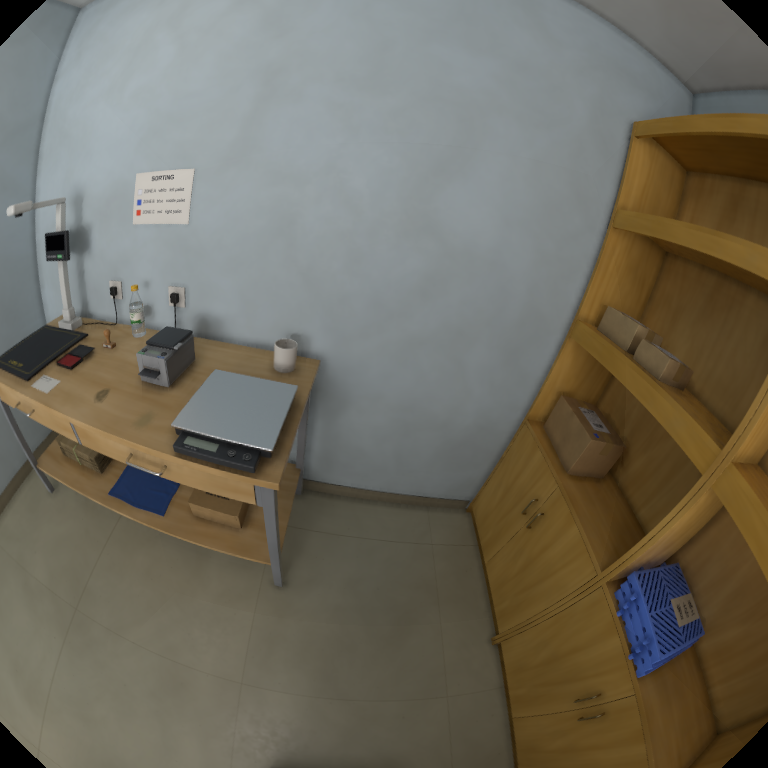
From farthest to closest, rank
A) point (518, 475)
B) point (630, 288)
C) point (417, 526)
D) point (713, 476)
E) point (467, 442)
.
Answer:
point (417, 526) → point (467, 442) → point (518, 475) → point (630, 288) → point (713, 476)

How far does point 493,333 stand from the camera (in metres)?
1.104

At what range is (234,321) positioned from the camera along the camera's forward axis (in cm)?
106.7

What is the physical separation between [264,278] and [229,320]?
228mm

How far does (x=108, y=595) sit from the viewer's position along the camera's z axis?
0.703 meters

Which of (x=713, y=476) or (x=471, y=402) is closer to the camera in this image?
(x=713, y=476)

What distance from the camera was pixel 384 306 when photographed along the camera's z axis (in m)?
1.052

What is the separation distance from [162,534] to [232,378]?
95.9 cm

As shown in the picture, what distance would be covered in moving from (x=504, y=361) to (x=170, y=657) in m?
1.804

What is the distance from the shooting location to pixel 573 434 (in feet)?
3.368

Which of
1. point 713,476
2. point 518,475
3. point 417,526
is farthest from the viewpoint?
point 417,526

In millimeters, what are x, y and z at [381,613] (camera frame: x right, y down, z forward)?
(-11, 987, 1071)

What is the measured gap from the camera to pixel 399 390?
4.060 ft

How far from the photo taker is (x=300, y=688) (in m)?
0.712

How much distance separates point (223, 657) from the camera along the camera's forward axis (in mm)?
725

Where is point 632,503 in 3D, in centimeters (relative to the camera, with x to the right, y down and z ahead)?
(100.1, 48.1, 89.0)

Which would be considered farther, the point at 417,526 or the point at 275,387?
the point at 417,526

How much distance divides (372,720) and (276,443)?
3.681ft

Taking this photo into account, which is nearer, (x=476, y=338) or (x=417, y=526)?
(x=476, y=338)

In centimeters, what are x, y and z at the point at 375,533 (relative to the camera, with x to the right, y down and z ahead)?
(-4.3, 75.4, 143.0)

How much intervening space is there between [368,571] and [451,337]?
1.093 m

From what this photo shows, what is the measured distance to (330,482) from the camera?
1542 millimetres

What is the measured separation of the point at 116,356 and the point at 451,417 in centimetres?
139.5
